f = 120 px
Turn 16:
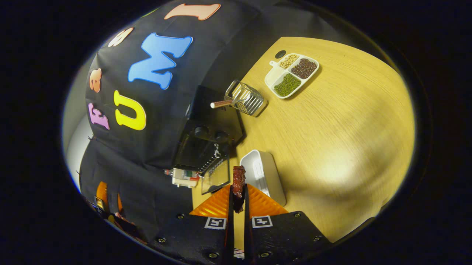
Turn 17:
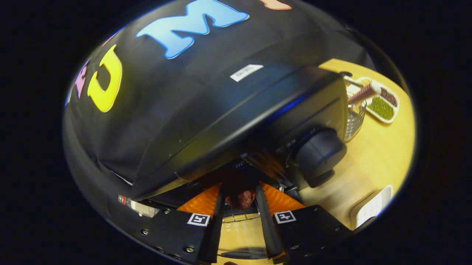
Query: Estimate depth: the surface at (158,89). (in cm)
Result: 30.0 centimeters.
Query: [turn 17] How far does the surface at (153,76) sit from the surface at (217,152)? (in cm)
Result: 40.5 centimeters.
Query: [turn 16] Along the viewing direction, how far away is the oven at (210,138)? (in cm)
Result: 35.2 centimeters.
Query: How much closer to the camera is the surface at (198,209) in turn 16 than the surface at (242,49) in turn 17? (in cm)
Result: 19.2 centimeters.
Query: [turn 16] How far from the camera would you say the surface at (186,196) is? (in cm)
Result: 93.3 centimeters.
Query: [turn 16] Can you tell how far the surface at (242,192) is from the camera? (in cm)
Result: 11.4 centimeters.
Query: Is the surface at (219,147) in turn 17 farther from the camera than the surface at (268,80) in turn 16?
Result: No.
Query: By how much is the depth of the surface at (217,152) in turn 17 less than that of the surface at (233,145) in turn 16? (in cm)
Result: 35.6 centimeters.
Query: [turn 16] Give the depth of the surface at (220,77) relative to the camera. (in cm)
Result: 50.2 centimeters.
